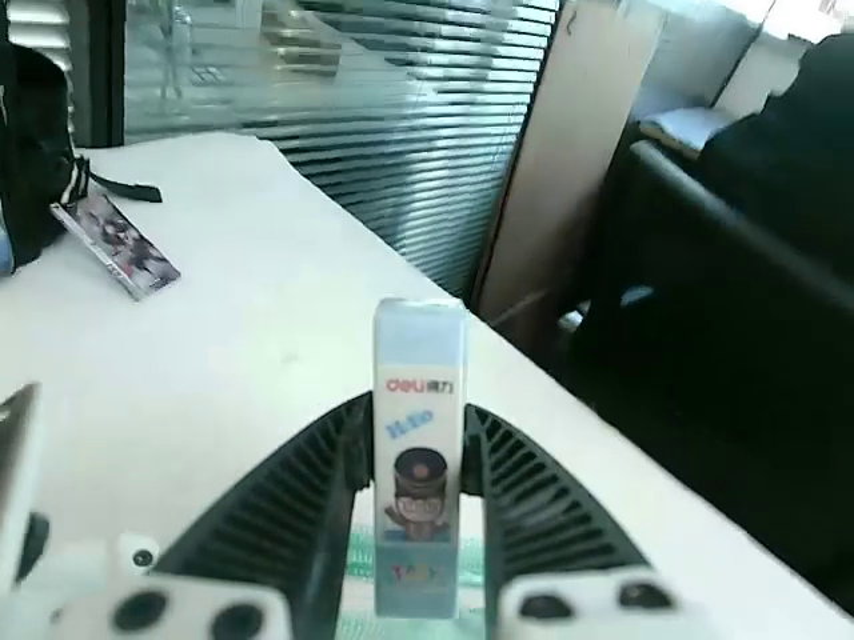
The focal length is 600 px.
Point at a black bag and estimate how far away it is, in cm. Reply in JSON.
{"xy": [32, 148], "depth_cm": 44.2}
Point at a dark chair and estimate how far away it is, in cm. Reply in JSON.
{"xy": [747, 332], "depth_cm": 65.6}
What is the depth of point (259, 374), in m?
0.47
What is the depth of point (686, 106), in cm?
206.9
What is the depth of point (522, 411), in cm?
53.4
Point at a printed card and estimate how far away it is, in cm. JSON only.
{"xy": [118, 247], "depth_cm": 51.0}
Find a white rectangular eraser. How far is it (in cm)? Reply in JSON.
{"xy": [420, 360], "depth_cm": 12.1}
